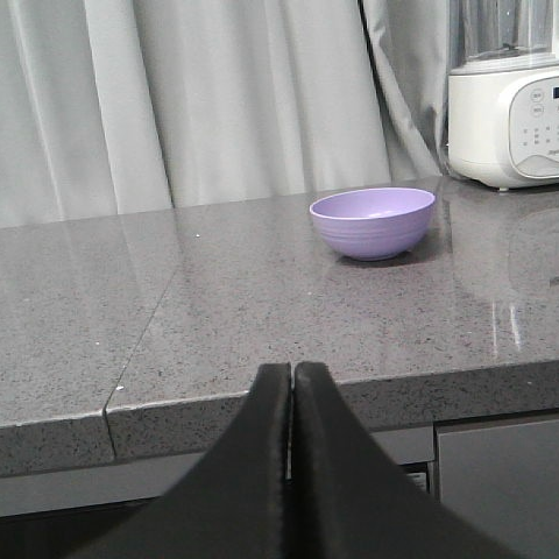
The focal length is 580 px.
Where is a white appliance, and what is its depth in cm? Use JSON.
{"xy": [531, 92], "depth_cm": 76.7}
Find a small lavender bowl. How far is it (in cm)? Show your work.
Position in the image: (370, 224)
Endpoints: (313, 224), (427, 224)
Apparent size = 427 - 313 = 114 px
Real size ≈ 11.7 cm
Depth = focal length * real size / apparent size = 580 * 11.7 / 114 = 59.5 cm
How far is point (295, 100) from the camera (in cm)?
98.2
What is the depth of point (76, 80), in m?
0.955
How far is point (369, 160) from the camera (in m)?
1.002
